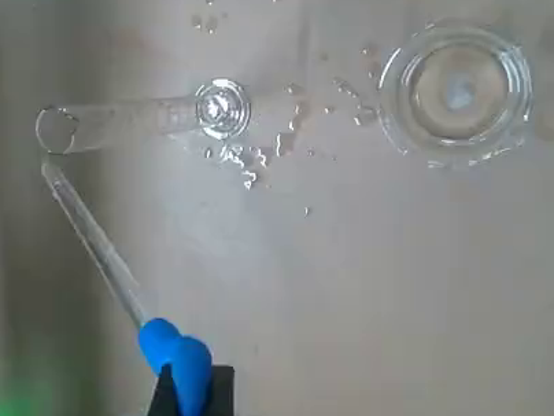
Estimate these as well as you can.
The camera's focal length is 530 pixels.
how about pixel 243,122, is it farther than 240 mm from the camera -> Yes.
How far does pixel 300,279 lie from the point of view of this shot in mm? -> 540
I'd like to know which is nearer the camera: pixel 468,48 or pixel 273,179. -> pixel 468,48
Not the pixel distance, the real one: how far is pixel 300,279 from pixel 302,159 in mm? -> 121
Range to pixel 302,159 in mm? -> 513
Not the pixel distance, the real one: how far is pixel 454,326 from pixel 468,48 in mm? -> 243
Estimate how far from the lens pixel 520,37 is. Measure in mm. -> 430
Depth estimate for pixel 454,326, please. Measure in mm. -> 499
